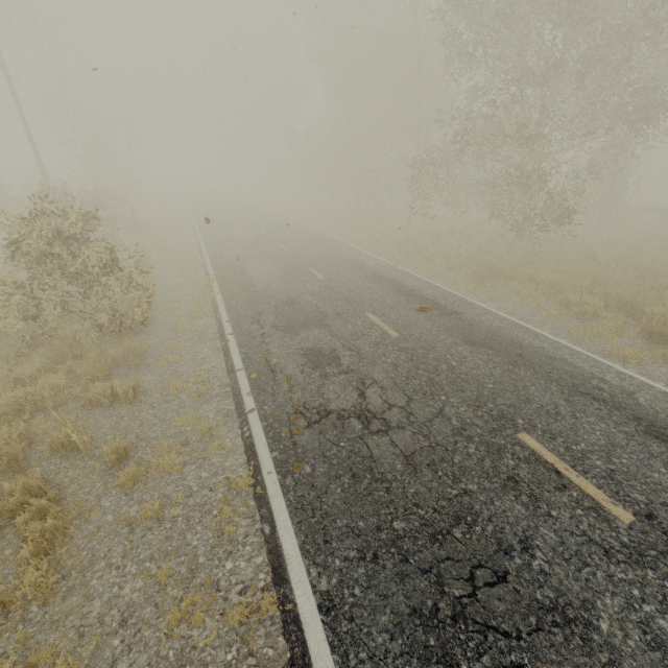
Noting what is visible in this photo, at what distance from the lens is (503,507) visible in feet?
13.0

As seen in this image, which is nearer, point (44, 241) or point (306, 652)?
point (306, 652)

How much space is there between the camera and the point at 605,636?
287cm

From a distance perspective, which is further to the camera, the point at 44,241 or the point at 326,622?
the point at 44,241

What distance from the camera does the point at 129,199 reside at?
31.0 m

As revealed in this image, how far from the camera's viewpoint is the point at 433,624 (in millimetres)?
2992

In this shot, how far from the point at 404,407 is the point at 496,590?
271cm

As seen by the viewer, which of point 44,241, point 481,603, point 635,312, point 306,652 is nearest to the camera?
point 306,652

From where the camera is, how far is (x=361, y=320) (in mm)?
8711

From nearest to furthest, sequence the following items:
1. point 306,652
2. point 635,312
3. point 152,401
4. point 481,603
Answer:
point 306,652, point 481,603, point 152,401, point 635,312

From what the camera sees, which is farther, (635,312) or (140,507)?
(635,312)

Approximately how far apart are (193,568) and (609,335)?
10069 millimetres

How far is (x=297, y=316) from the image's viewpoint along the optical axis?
904cm

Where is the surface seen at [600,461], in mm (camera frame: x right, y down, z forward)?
(3634, 1742, 4551)

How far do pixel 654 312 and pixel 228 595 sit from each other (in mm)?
11287

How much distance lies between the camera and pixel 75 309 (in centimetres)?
923

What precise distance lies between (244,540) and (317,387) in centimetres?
280

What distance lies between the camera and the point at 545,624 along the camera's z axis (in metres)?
2.96

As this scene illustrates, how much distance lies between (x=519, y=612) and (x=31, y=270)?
33.3 feet

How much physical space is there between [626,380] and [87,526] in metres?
9.08

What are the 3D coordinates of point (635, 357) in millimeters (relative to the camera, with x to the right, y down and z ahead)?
(6667, 520, 7395)

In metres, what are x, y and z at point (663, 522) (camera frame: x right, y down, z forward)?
(3.72, 2.13, 3.77)

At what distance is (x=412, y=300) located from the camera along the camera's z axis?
10.1 metres
